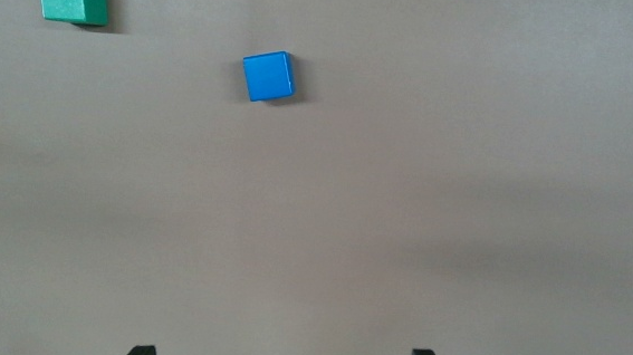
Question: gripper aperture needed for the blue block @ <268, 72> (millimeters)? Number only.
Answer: 52

